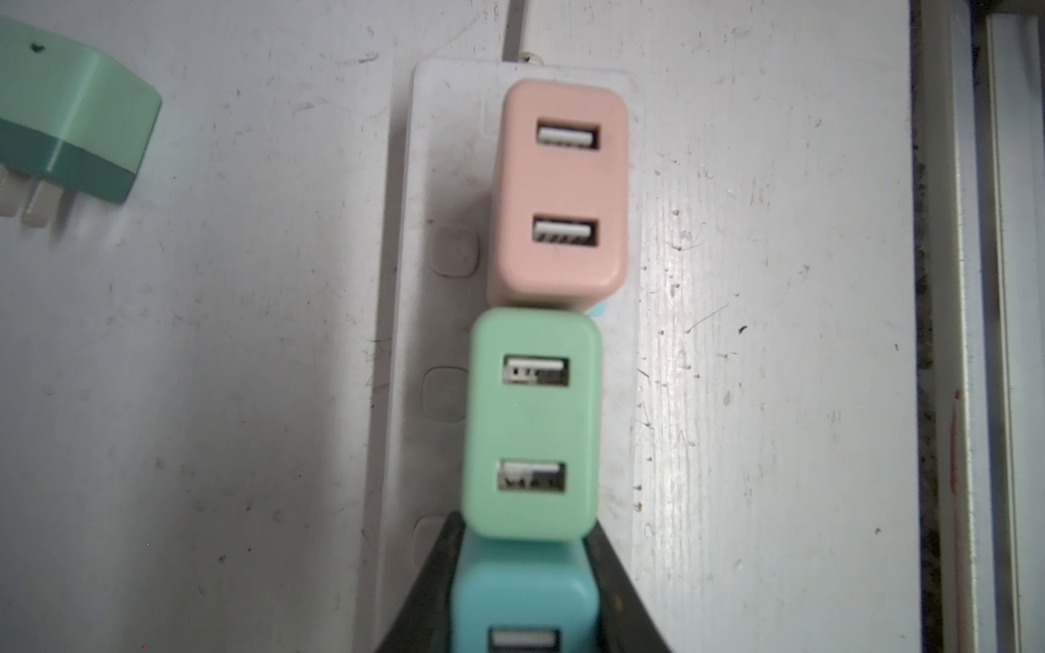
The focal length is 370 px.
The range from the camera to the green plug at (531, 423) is 6.9 cm.
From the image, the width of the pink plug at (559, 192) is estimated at 2.6 cm.
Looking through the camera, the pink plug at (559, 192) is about 7.0 cm away.
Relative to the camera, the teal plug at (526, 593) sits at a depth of 6.3 cm.
